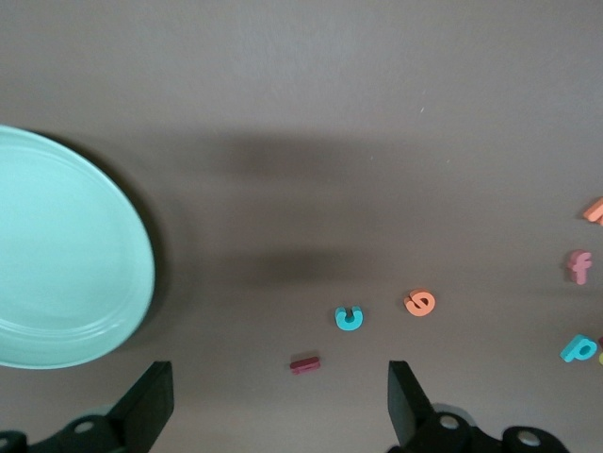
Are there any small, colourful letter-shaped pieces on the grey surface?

Yes, several small, colourful letter-shaped pieces lie on the surface.

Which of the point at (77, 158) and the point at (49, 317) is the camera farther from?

The point at (49, 317)

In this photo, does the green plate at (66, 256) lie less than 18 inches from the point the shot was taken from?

Yes

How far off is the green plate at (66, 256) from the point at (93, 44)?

6.4 inches

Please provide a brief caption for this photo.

Tabletop seen from above a black gripper

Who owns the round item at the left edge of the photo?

The photo cannot show its owner.

